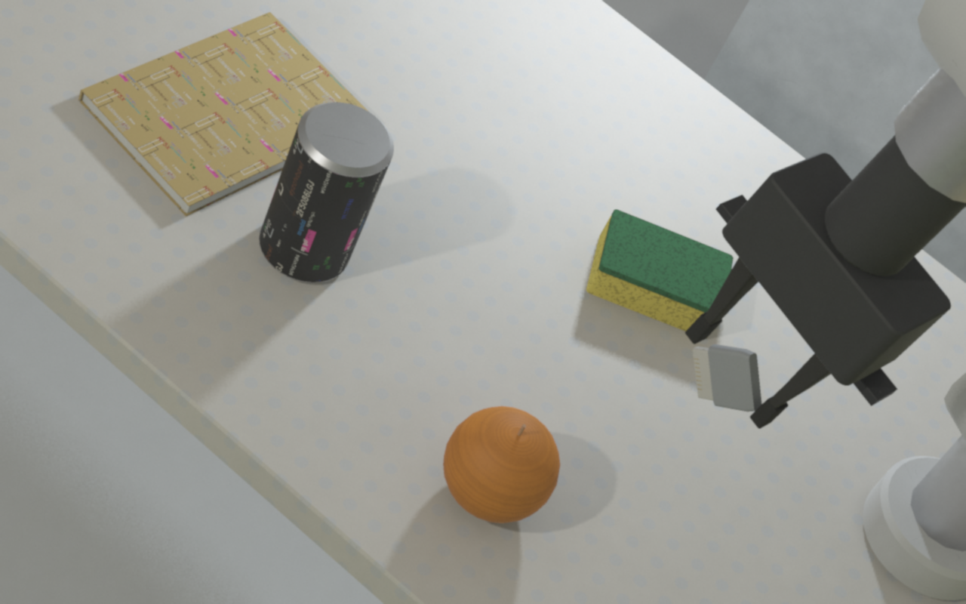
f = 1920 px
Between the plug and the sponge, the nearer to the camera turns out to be the plug.
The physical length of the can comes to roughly thirteen centimetres.
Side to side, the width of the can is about six centimetres.
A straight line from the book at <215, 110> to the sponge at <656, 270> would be thirty-four centimetres long.
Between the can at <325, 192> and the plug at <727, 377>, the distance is thirty-five centimetres.
